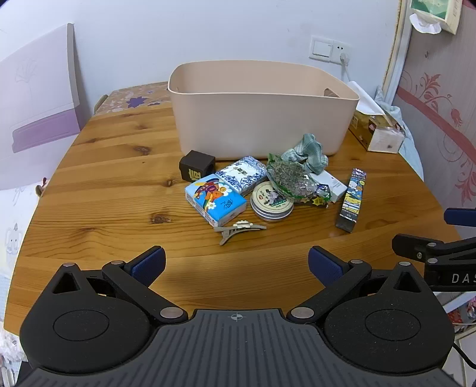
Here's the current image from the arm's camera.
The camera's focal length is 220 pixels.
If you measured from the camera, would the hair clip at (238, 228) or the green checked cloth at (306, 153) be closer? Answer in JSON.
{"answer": "hair clip"}

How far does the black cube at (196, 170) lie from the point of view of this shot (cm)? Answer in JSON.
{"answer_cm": 28.6}

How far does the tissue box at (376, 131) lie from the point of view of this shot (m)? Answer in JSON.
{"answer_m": 0.359}

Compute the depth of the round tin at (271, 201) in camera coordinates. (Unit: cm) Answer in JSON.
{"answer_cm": 26.4}

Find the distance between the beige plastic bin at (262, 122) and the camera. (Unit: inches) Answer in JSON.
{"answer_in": 11.2}

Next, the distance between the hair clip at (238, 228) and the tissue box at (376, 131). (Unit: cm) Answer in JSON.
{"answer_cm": 33.5}

